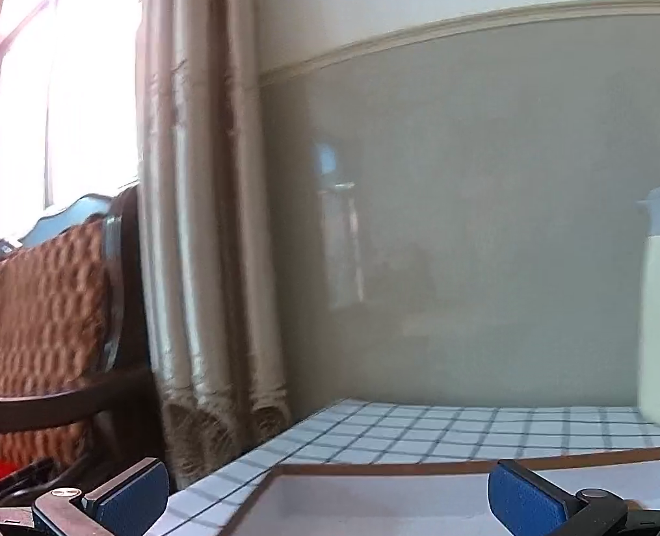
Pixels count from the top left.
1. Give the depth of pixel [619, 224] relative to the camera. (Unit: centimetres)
55.1
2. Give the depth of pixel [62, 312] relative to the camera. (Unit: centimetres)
81.5
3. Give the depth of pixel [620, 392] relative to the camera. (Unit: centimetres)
54.2
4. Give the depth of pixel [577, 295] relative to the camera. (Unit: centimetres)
57.7
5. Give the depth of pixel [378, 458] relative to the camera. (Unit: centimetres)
46.5
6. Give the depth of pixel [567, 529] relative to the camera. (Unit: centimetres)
7.2
